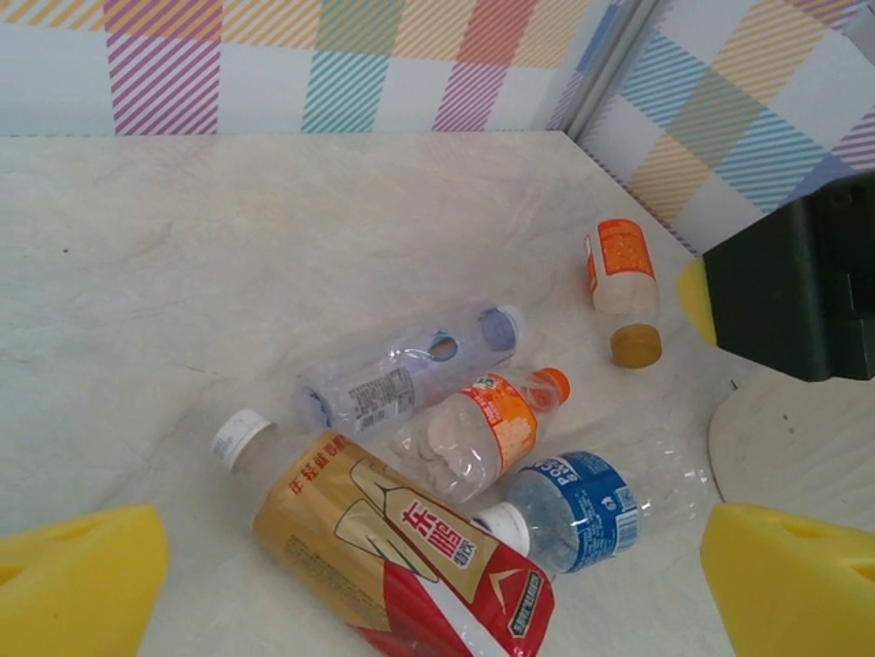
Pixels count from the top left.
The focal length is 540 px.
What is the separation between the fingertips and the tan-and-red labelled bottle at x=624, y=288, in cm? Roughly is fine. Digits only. 43
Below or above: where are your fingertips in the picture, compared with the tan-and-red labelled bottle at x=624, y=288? below
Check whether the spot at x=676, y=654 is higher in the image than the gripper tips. no
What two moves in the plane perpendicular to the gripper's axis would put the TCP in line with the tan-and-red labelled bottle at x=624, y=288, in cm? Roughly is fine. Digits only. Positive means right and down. 17, 10
